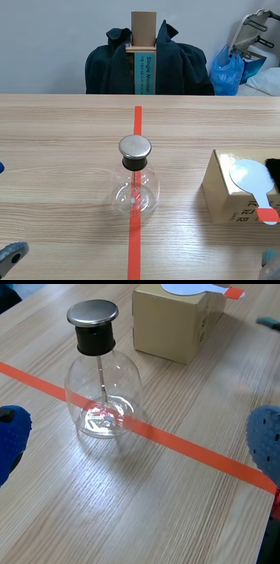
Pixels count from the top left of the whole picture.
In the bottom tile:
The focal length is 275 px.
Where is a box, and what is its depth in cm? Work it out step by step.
Location: (167, 320)
Edges: (136, 287), (207, 321)
Apparent size = √((207 - 136)² + (321 - 287)²) = 79 px
True size ≈ 11.9 cm
Distance from the camera = focal length · true size / apparent size = 275 · 11.9 / 79 = 41.4 cm
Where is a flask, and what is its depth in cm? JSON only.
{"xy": [102, 402], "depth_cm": 30.6}
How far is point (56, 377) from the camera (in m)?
0.435
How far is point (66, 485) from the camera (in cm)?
30.9
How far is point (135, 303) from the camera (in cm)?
39.9
